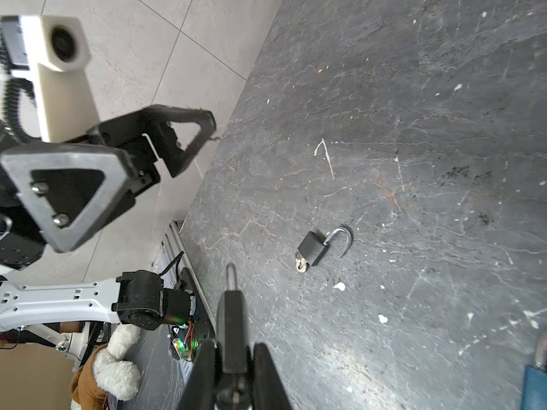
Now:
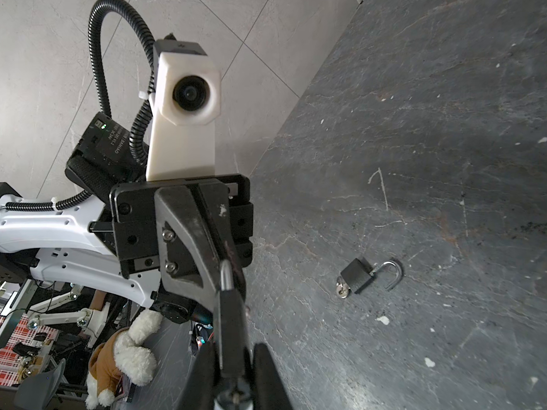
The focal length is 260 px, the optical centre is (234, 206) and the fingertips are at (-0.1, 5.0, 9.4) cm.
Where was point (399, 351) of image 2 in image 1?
[356, 313]
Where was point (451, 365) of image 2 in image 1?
[401, 317]
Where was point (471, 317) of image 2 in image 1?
[413, 268]
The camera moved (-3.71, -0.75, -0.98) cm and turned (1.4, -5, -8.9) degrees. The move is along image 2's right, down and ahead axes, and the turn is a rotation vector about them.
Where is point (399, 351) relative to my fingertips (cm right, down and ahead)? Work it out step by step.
Match in image 1: (356, 313)
Lens distortion: small
Corrected for the turn = (356, 313) rotated by (-1.4, 5, 8.9) degrees = (367, 346)
Parallax in x = 367 - 399 = -32 px
Pixels from centre = 367 - 234 = 133 px
Depth = (focal length * move right - pixels from centre * move ahead) / parallax = (260 * (-3.71) - 133 * (-0.98)) / (-32) = (-964.6 - (-130.34)) / (-32) = -834.26 / (-32) = 26.1 cm
Right of the camera ≈ 16.6 cm
Down from the camera ≈ 13.7 cm
From the fingertips = (right, down, depth) - fingertips = (16.6, 13.7, 26.1) - (-0.1, 5.0, 9.4) = (16.7, 8.7, 16.7) cm
If I closed now, would that point be between the fingertips? no
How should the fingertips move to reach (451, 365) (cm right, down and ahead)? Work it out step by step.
Match in image 1: (401, 317)
Lens distortion: small
Corrected for the turn = (401, 317) rotated by (-1.4, 5, 8.9) degrees = (416, 360)
Parallax in x = 416 - 451 = -35 px
Pixels from centre = 416 - 234 = 182 px
Depth = (focal length * move right - pixels from centre * move ahead) / parallax = (260 * (-3.71) - 182 * (-0.98)) / (-35) = (-964.6 - (-178.36)) / (-35) = -786.24 / (-35) = 22.5 cm
Right of the camera ≈ 18.9 cm
Down from the camera ≈ 12.9 cm
From the fingertips = (right, down, depth) - fingertips = (18.9, 12.9, 22.5) - (-0.1, 5.0, 9.4) = (19.0, 7.9, 13.1) cm
If I closed now, would that point be between the fingertips? no
